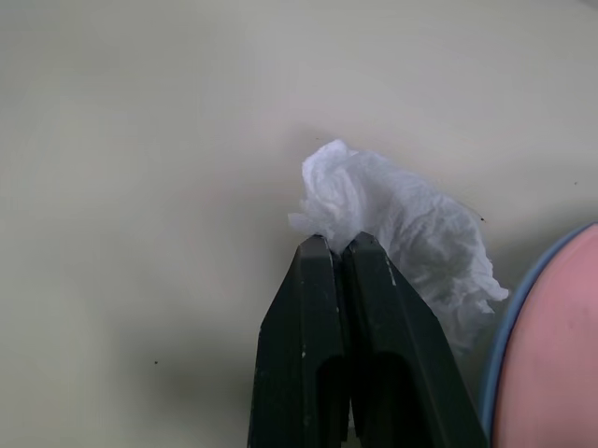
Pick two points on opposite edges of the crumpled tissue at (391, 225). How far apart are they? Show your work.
Real span: about 5.8 cm
Endpoints: (305, 159), (490, 303)
Apparent span = sqrt((490 - 305)^2 + (303 - 159)^2) = 234 px
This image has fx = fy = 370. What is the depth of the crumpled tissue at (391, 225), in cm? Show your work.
Distance from the camera = focal length * real span / apparent span = 370 * 5.8 / 234 = 9.2 cm
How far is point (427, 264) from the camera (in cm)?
9.3
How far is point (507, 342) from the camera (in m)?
0.092
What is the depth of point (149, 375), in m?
0.091
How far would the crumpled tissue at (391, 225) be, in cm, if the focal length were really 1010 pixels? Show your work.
Distance from the camera = focal length * real span / apparent span = 1010 * 5.8 / 234 = 25.0 cm
